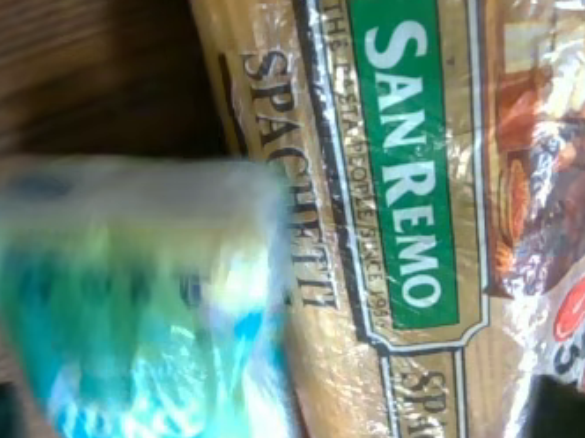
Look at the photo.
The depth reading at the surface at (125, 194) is 90 millimeters.
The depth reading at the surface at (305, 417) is 144 millimeters.
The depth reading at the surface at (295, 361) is 130 millimeters.
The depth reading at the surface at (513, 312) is 114 millimeters.
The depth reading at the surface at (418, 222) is 103 millimeters.
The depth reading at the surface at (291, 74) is 89 millimeters.
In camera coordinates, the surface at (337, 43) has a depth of 85 millimeters.
